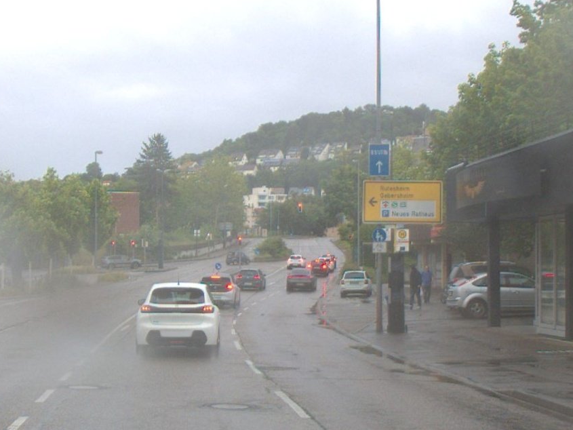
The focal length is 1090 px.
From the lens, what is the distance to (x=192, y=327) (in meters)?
21.2

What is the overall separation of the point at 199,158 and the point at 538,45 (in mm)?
13451

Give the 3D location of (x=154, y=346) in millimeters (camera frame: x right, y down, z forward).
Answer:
(-2635, 2496, 21635)

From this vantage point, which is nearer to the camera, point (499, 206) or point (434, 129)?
point (499, 206)

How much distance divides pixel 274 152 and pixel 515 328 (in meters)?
8.35

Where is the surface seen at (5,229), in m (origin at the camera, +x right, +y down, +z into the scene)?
(-15.26, 0.75, 58.43)

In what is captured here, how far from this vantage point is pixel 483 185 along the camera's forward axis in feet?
89.5

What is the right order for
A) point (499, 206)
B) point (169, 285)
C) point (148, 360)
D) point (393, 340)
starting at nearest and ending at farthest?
point (148, 360) < point (169, 285) < point (393, 340) < point (499, 206)

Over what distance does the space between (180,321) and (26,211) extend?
39.8m

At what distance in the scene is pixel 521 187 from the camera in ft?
105

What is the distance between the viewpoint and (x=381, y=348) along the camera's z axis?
25439mm

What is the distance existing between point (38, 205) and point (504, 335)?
41436 mm

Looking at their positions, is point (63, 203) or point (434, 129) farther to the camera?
point (63, 203)

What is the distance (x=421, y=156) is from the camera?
163 ft

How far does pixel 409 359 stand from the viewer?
22279 mm

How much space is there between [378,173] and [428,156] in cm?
1759

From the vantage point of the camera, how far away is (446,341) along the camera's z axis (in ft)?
86.8

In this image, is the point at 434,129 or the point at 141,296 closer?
the point at 141,296

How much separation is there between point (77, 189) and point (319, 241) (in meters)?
44.7

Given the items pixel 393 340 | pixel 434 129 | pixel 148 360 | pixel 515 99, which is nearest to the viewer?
pixel 148 360

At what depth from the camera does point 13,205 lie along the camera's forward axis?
194 ft

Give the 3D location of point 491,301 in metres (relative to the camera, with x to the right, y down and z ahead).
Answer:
(5.88, 2.39, 31.98)

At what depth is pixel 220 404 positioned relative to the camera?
13.7 m
